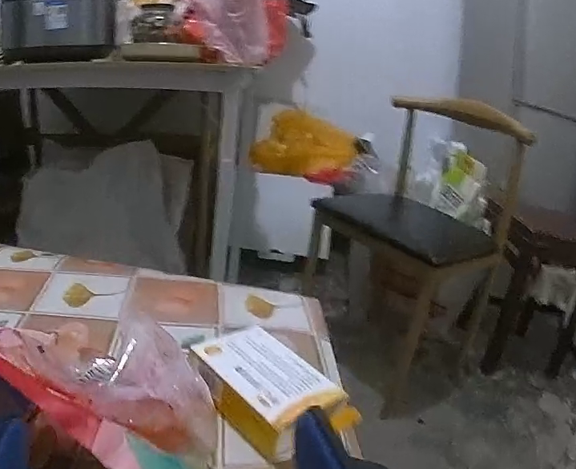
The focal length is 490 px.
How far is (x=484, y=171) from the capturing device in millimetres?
1684

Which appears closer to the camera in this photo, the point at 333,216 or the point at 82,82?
the point at 82,82

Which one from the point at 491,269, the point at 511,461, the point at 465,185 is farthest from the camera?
the point at 465,185

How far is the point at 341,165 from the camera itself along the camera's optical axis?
6.497 ft

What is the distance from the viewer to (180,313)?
1.639 feet

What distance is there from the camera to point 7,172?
132.5 cm

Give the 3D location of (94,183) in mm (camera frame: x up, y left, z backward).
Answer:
(165, 577, -1414)

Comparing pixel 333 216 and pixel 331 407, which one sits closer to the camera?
pixel 331 407

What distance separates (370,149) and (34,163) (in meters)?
1.380

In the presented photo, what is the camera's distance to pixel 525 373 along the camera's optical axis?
139.4cm

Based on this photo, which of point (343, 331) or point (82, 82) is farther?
point (343, 331)

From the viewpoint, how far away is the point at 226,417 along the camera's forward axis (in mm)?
351

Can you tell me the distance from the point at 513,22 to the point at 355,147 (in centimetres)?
88.7

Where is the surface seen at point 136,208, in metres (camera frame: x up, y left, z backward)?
(0.086, 0.472, -1.504)

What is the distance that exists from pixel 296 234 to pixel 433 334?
0.623 m

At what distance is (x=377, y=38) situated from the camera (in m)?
2.091

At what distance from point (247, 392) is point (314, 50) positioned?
6.625 feet

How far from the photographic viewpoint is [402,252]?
1040mm

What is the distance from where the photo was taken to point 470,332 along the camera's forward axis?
1303 millimetres

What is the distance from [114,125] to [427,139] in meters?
1.390

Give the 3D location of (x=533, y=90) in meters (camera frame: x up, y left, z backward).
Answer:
(0.526, -0.908, -1.570)

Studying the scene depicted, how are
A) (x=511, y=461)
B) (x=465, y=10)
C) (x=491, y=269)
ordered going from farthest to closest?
(x=465, y=10)
(x=491, y=269)
(x=511, y=461)

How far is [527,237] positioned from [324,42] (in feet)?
4.273
